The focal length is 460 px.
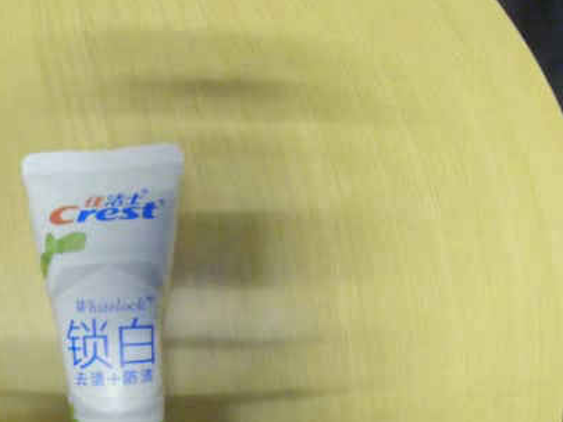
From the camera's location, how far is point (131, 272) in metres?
0.097

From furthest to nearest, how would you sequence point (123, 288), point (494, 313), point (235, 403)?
1. point (494, 313)
2. point (235, 403)
3. point (123, 288)

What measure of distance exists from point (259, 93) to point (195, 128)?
3.5 centimetres

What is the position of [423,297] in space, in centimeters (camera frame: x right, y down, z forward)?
(6.4, 4.0, 18.7)

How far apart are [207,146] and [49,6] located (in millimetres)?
119

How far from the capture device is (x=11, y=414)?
131 millimetres

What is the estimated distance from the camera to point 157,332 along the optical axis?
0.101 metres

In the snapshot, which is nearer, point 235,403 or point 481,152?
point 235,403

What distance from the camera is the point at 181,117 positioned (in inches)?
7.11

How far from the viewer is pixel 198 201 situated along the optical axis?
0.567ft

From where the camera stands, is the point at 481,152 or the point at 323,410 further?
the point at 481,152

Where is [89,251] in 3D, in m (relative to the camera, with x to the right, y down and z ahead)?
(-0.043, 0.011, 0.095)

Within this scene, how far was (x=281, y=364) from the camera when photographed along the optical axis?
0.166 meters

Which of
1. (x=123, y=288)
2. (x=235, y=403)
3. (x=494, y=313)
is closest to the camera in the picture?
(x=123, y=288)

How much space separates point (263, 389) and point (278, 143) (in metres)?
0.112

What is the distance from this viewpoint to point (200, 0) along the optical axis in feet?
0.650

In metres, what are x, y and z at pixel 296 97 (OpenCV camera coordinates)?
(0.009, -0.056, 0.195)

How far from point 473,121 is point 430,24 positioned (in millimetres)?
67

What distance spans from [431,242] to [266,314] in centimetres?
8.3

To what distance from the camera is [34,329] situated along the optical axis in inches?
5.63

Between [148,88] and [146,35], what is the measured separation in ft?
0.110

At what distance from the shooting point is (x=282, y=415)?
162mm

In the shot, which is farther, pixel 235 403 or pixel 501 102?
pixel 501 102
